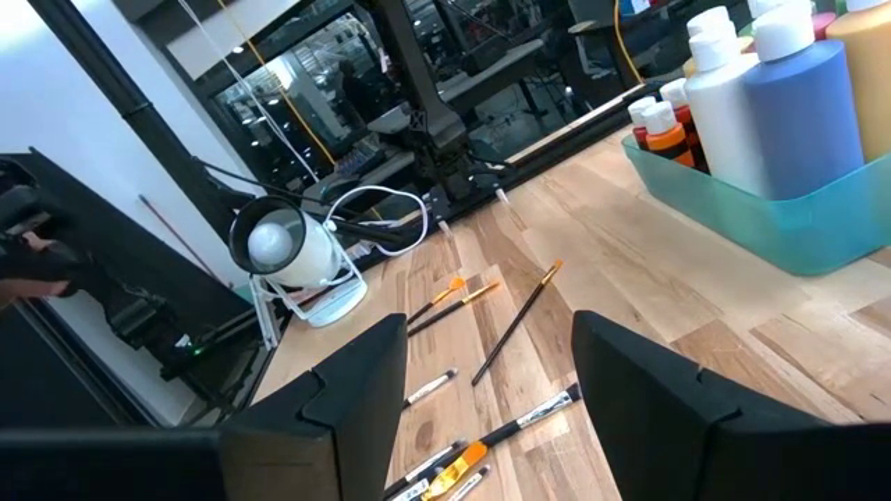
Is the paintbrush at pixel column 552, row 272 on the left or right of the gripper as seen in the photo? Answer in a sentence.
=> From the hand's current position, the paintbrush at pixel column 552, row 272 is to the right.
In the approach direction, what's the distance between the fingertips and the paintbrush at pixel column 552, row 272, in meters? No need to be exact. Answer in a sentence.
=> Moving straight along its axis, the tool tip reaches the level of the paintbrush at pixel column 552, row 272 after 0.34 meters.
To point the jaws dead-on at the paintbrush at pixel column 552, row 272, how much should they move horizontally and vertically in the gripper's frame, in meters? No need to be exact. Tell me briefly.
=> You'd move 0.09 meters right and 0.13 meters down.
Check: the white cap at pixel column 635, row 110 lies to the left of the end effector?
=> no
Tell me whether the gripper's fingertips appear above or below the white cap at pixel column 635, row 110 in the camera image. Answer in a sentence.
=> In the camera image, the gripper's fingertips are below the white cap at pixel column 635, row 110.
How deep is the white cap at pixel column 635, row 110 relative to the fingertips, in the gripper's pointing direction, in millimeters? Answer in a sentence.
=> The approach depth from the fingertips to the white cap at pixel column 635, row 110 is about 383 millimeters.
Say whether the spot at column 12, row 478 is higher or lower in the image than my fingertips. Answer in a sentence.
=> The spot at column 12, row 478 is lower in the image.
